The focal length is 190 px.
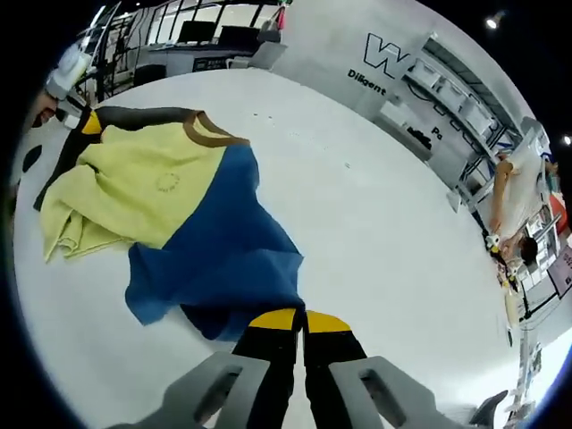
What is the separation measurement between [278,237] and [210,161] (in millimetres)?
142

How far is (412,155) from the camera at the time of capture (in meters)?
0.719

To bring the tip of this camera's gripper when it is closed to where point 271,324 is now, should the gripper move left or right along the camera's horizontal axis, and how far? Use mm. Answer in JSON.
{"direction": "left", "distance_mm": 25}

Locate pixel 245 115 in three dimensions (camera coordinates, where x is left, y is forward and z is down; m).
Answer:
(0.110, 0.343, -0.231)

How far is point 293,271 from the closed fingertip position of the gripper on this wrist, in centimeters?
4.5

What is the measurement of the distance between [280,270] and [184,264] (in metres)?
0.079

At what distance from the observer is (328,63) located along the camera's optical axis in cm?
172.3

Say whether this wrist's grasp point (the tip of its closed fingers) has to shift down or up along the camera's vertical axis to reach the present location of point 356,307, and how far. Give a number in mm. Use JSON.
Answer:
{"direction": "down", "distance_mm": 34}

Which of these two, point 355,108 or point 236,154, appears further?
point 355,108

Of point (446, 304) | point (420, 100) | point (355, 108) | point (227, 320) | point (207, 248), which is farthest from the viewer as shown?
point (420, 100)

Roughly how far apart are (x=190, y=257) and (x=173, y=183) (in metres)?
0.104

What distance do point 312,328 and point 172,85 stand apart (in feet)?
2.220

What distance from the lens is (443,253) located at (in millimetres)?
323

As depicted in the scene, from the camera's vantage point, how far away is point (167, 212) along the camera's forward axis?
0.530 ft

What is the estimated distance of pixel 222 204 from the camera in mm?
189

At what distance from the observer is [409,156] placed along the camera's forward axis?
2.173ft

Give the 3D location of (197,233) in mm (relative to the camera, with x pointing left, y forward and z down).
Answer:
(94, 160, 9)

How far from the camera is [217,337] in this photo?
0.373ft

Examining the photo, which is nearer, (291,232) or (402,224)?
(291,232)

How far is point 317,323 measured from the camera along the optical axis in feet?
0.289

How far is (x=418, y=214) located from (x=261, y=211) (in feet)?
1.172

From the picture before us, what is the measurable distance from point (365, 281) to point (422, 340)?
0.429ft

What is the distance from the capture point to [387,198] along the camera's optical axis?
34.2 cm

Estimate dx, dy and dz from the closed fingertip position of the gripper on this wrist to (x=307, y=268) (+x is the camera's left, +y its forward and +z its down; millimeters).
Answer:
(0, 64, -9)

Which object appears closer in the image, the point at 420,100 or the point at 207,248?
the point at 207,248

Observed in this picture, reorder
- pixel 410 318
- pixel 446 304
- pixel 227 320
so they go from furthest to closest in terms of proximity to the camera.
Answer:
pixel 446 304
pixel 410 318
pixel 227 320

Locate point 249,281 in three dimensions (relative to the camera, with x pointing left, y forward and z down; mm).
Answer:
(33, 124, 40)
